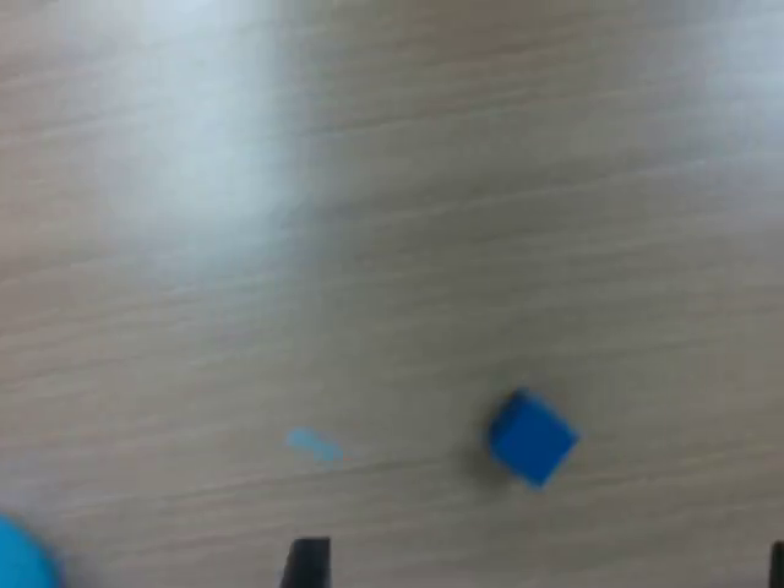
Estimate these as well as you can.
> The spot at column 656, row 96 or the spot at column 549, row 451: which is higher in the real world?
the spot at column 549, row 451
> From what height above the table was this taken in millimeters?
about 319 mm
